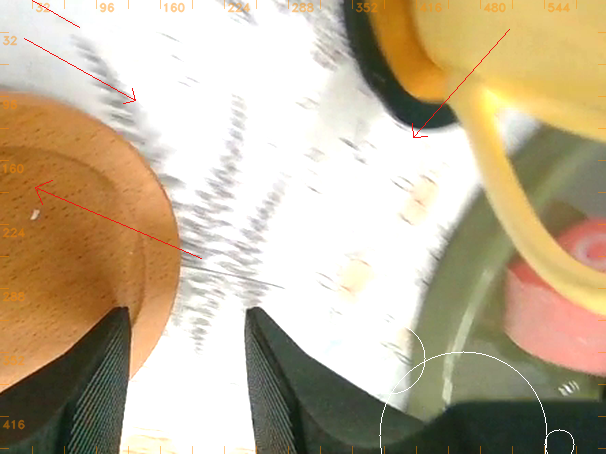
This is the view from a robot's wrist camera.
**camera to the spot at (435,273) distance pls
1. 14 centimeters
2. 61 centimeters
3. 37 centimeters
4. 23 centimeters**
4.

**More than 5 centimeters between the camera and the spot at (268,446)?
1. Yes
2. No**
1.

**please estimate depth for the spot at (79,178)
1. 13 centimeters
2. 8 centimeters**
1.

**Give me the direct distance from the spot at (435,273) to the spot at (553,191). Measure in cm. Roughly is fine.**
5 centimeters

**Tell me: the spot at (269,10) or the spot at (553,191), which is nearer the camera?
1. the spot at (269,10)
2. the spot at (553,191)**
1.

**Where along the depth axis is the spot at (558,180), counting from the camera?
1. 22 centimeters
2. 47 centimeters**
1.

